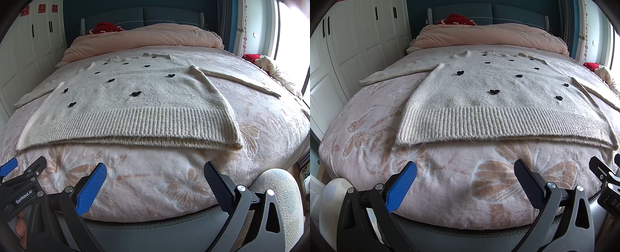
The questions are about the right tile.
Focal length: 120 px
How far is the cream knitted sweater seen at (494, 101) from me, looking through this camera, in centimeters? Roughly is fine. 19 centimeters
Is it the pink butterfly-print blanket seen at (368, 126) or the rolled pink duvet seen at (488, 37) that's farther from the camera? The rolled pink duvet
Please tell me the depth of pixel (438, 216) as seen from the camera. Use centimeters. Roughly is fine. 9 centimeters
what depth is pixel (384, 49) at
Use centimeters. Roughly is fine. 104 centimeters
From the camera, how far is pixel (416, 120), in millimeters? 168 millimeters
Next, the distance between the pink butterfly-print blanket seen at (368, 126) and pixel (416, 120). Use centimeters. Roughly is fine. 12 centimeters
